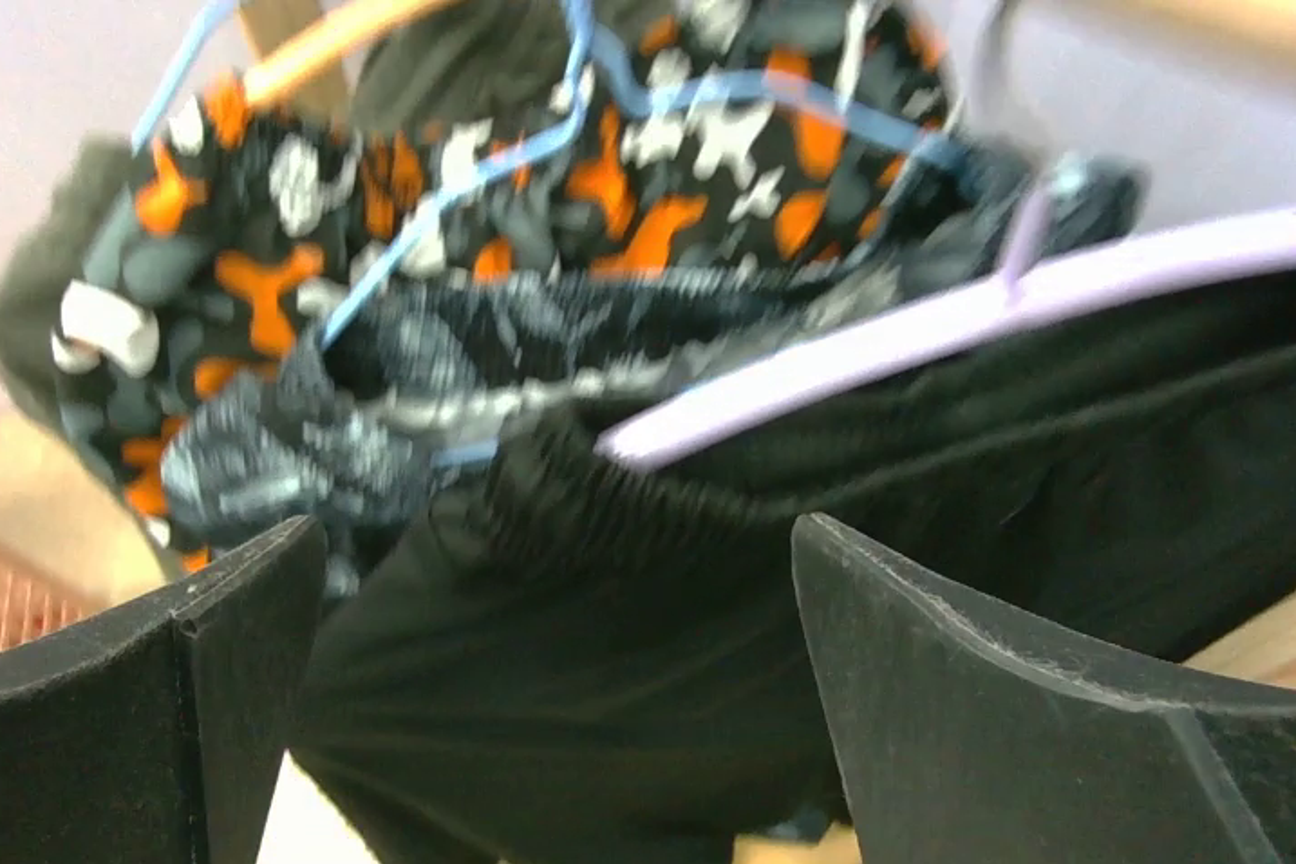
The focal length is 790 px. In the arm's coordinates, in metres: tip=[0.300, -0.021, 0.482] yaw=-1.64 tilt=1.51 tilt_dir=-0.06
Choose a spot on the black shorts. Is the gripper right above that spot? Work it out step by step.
Black shorts: at (653, 633)
Going straight down, the gripper lands at: (557, 526)
Offset right in the image ≈ 0.015 m
Offset up in the image ≈ -0.004 m
Image right, in the arm's axes = (cos(yaw), sin(yaw)) = (cos(-1.64), sin(-1.64)) = (-0.069, -0.998)
Image up, in the arm's axes = (-sin(yaw), cos(yaw)) = (0.998, -0.069)
Move = offset right × image right + offset up × image up = 0.015 × (-0.069, -0.998) + (-0.004) × (0.998, -0.069) = (-0.005, -0.015) m
New position = tip + move = (0.300, -0.021) + (-0.005, -0.015) = (0.295, -0.036) m
Distance to move = √((-0.005)² + (-0.015)²) = 0.016 m
Lined up (within 0.02 m)? 0.016 < 0.02, so yes
